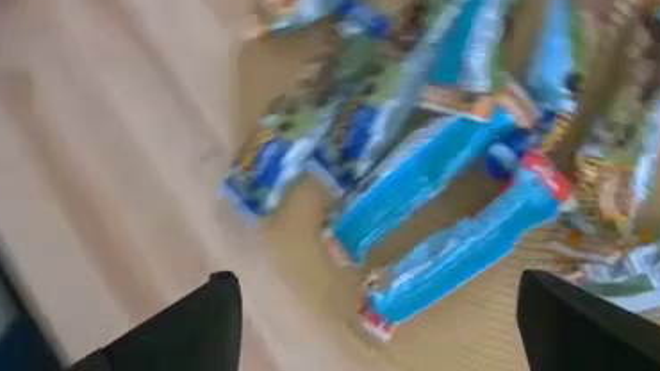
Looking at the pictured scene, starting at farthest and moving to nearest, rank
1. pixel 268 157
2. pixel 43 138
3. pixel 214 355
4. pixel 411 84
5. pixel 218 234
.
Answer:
pixel 43 138
pixel 218 234
pixel 268 157
pixel 411 84
pixel 214 355

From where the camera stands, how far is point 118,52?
1.253ft

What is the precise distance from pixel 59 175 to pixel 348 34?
226 millimetres

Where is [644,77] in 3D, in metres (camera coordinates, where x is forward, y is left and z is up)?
(0.263, -0.144, 0.049)

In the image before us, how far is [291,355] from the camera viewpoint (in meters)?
0.35

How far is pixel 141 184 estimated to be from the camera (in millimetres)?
380

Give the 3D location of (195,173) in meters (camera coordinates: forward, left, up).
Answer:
(0.367, 0.084, 0.007)

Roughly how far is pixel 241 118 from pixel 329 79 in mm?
67

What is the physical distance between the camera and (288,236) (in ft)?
1.14

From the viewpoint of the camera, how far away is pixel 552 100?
0.895 ft

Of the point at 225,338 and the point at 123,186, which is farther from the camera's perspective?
the point at 123,186

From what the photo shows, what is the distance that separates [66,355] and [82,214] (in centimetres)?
10.1

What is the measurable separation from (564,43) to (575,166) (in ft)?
0.19

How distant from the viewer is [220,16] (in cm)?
35.8

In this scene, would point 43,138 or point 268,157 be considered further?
point 43,138

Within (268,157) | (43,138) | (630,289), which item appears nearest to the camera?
(630,289)

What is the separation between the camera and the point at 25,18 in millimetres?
405

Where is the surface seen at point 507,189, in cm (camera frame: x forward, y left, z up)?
(27.6, -8.5, -0.2)

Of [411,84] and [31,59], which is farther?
[31,59]

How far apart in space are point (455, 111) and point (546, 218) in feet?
0.23

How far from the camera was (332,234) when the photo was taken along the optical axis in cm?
32.3

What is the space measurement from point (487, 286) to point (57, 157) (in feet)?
0.97

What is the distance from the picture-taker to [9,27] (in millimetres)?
410
